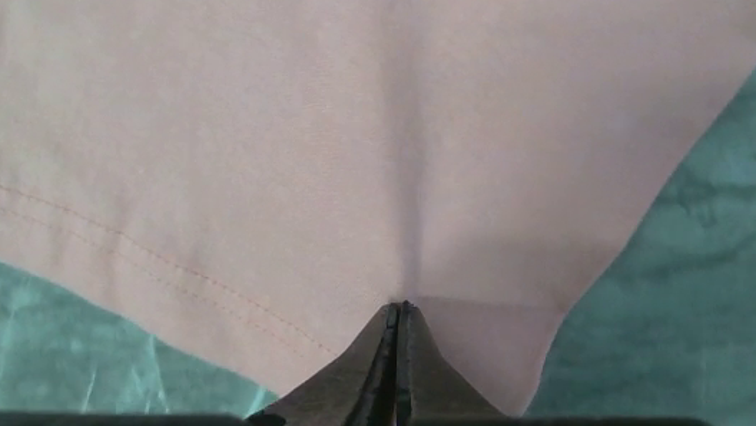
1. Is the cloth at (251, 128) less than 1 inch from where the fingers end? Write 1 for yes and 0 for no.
0
